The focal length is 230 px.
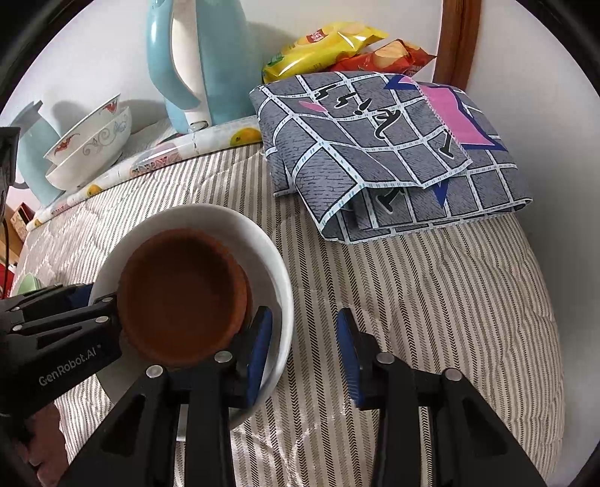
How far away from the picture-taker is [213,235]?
124mm

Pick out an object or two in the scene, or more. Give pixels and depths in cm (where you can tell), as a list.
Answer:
- folded grey checked cloth [386, 150]: 17.0 cm
- white bowl [263, 240]: 10.5 cm
- light blue kettle [199, 67]

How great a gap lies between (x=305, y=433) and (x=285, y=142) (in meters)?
0.193

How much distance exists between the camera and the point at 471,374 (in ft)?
0.378

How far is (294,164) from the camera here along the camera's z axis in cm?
14.7

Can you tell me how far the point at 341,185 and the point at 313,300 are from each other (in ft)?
0.247

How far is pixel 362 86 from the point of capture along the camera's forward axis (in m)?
0.175

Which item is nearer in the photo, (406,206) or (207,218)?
(207,218)

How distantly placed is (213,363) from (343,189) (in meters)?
0.106

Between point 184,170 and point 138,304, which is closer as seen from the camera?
point 138,304

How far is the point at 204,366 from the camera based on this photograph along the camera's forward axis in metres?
0.069

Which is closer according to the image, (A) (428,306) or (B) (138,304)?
(B) (138,304)

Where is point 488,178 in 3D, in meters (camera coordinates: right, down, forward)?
(0.181, -0.076, 0.164)

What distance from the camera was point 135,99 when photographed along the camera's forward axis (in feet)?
0.906

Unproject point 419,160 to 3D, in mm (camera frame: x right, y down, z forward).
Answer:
(100, -83, 171)

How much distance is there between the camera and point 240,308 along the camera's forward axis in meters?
0.108

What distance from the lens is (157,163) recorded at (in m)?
0.222

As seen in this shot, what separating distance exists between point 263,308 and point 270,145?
147 millimetres
